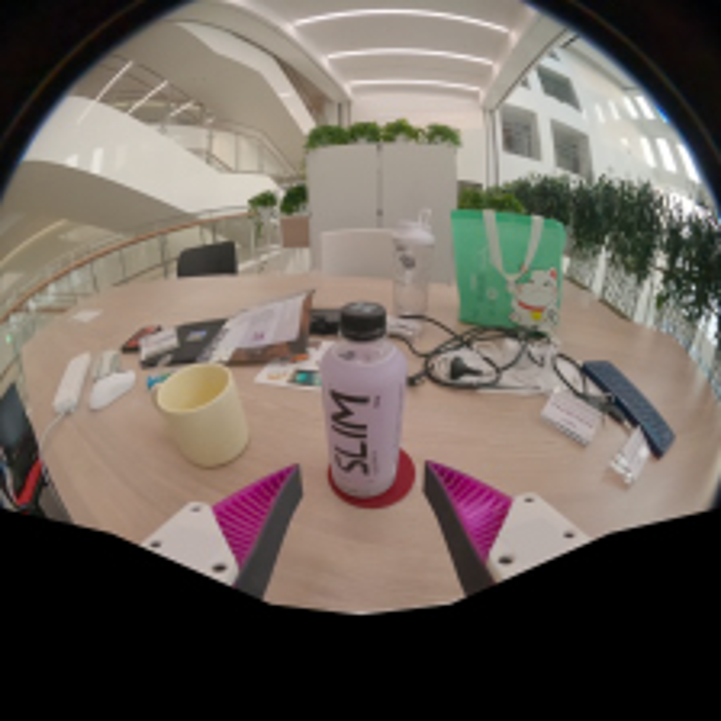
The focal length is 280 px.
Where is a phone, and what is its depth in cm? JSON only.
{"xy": [310, 378], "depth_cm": 42.3}
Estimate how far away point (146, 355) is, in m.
0.46
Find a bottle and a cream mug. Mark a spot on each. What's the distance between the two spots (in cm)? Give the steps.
Bottle: pixel (365, 374), depth ~ 17.8 cm
Cream mug: pixel (201, 410), depth ~ 23.3 cm
Difference across the image ~ 16.0 cm
Depth difference = 23.3 - 17.8 = 5.5 cm
Straight-line distance = sqrt(difference across the image**2 + depth difference**2) = sqrt(16.0**2 + 5.5**2) = 16.9 cm
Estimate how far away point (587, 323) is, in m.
0.66
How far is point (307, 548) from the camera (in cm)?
19.6
